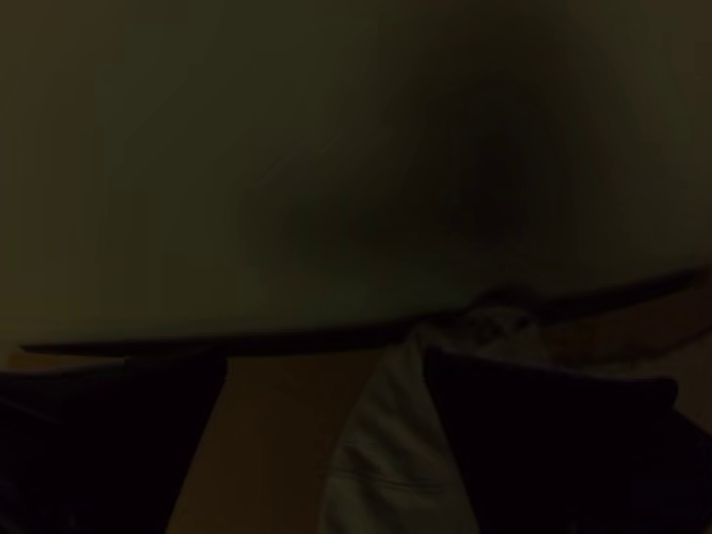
Operator: Could you tell me how far apart the spot at pixel (265, 523) and the shirt @ (396, 465) really are?
(A) 0.102 m
(B) 0.197 m
Robot: A
Operator: how much further back is the spot at pixel (265, 523) compared to the spot at pixel (346, 14)
(A) 0.061 m
(B) 0.098 m
(C) 0.159 m
Robot: A
Operator: I'd like the distance from the camera to the spot at pixel (193, 292).
(A) 0.378 m
(B) 0.232 m
Robot: B
Operator: How far back from the lens is the shirt @ (396, 465)?
(A) 0.215 m
(B) 0.427 m
(C) 0.848 m
Robot: A
Operator: Distance of the spot at pixel (283, 307) from the lens?
(A) 0.058 m
(B) 0.158 m
(C) 0.096 m
(D) 0.262 m
Robot: D
Operator: what is distance between the spot at pixel (193, 292) and the spot at pixel (346, 14)
(A) 0.070 m
(B) 0.121 m
(C) 0.208 m
Robot: C
